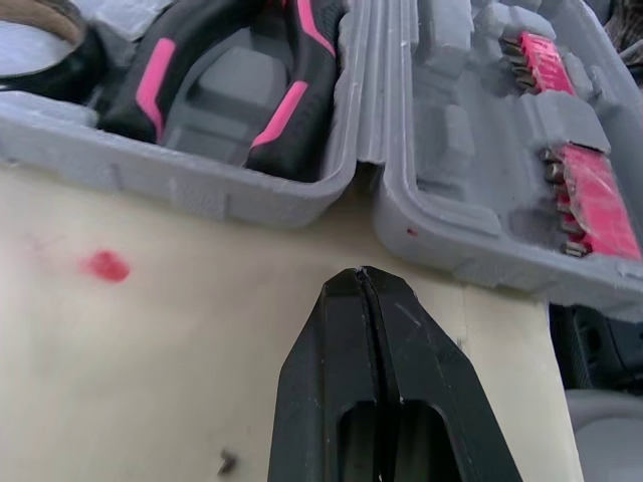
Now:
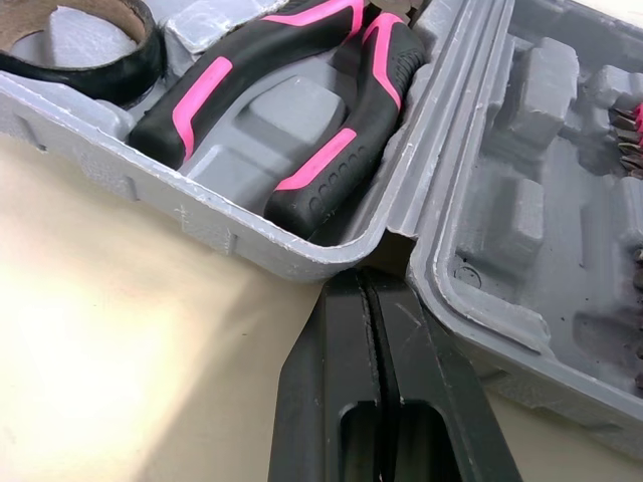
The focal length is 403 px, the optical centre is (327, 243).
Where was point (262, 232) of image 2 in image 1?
moved
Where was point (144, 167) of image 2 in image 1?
moved
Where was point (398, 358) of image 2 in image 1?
on the gripper
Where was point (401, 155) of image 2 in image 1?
moved
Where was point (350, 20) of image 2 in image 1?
out of view
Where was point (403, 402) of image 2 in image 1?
on the gripper
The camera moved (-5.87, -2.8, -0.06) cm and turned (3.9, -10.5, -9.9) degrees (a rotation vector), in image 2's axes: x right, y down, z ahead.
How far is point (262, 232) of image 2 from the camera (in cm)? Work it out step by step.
In image 1: it moved, so can't triangulate
Depth ≈ 7.3 cm
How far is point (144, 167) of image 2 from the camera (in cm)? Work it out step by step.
In image 1: it moved, so can't triangulate
Depth ≈ 7.2 cm
